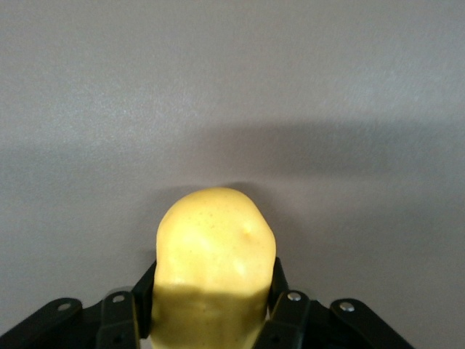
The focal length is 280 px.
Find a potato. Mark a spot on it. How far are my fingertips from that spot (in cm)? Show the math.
Where the fingertips would meet: at (217, 284), depth ≈ 16.4 cm
Potato: at (216, 245), depth ≈ 12.2 cm
Forward = object depth - fingertip depth = 12.2 - 16.4 = -4.2 cm
Right of the fingertips ≈ 0.3 cm
Down from the fingertips ≈ -3.3 cm
Distance = √(forward² + right² + down²) = √((-4.2)² + 0.3² + (-3.3)²) = 5.3 cm
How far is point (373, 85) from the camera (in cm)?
14.9
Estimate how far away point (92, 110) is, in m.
0.154
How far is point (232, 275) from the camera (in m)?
0.120
